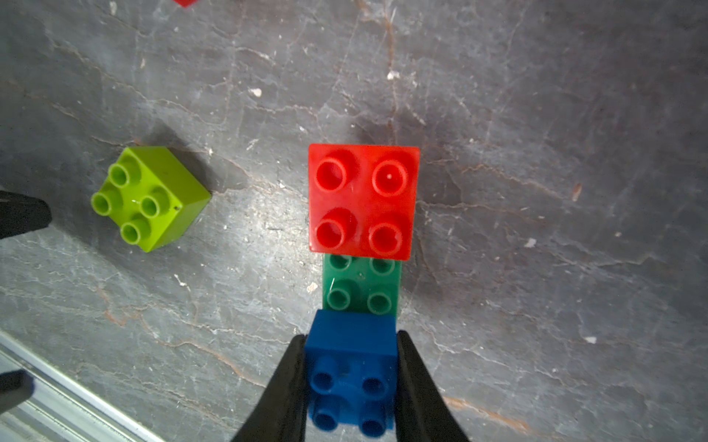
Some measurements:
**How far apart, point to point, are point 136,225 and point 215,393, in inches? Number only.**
4.3

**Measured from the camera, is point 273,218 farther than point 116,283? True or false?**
false

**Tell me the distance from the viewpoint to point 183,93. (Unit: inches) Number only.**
4.4

